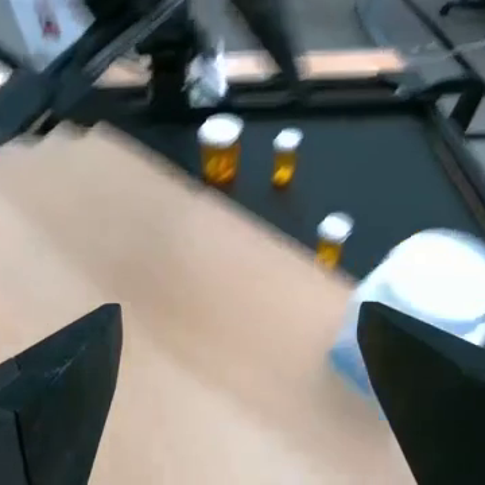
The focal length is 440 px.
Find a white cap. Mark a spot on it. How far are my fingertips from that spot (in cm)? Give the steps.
Where the fingertips would meet: at (239, 319), depth ≈ 10.9 cm
White cap: at (220, 130), depth ≈ 50.0 cm
Ahead = object depth − fingertip depth = 50.0 − 10.9 = 39.1 cm
Right of the fingertips ≈ 1.6 cm
Down from the fingertips ≈ -15.0 cm
Straight-line distance = √(ahead² + right² + down²) = √(39.1² + 1.6² + (-15.0)²) = 41.9 cm
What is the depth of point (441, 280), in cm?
15.9
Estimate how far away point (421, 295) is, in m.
0.156
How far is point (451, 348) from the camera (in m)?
0.078
